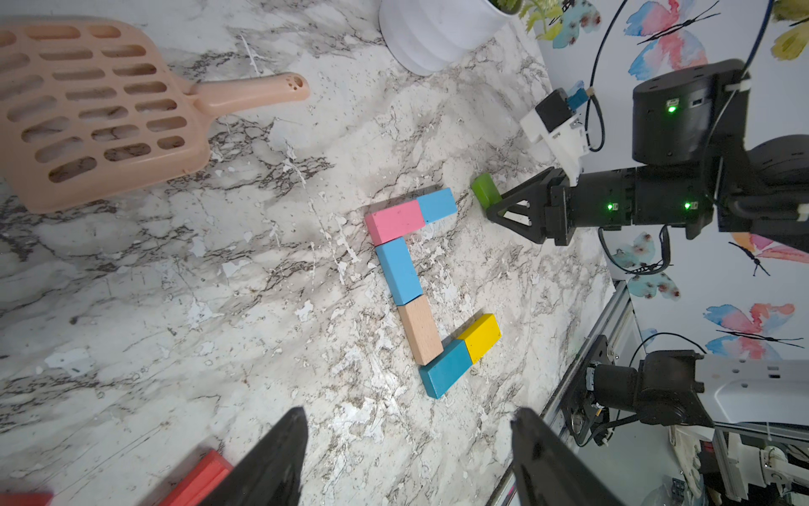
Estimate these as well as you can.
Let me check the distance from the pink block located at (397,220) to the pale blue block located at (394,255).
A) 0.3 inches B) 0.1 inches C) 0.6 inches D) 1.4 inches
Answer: D
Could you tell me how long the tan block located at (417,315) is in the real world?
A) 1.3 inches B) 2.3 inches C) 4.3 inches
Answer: B
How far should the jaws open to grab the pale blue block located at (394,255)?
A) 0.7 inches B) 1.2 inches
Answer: B
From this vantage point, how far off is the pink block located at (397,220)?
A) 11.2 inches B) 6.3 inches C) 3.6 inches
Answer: A
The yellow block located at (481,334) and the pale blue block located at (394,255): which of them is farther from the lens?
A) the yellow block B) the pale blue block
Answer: A
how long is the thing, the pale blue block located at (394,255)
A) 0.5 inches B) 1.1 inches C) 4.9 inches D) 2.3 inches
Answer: D
